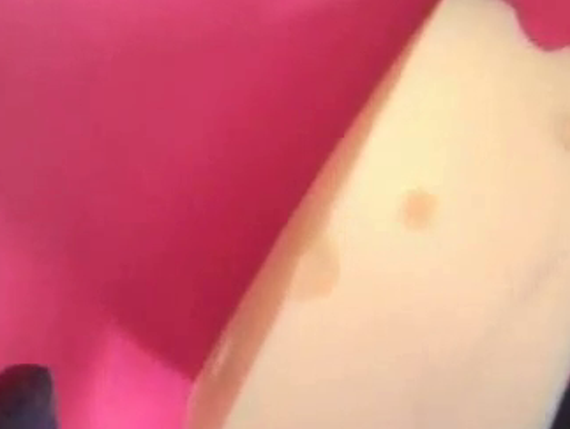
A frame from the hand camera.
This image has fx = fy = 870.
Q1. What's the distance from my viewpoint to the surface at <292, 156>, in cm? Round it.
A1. 12 centimeters

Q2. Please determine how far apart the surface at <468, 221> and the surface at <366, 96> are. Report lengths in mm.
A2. 25 millimeters

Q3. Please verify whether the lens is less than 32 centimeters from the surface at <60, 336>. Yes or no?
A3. yes

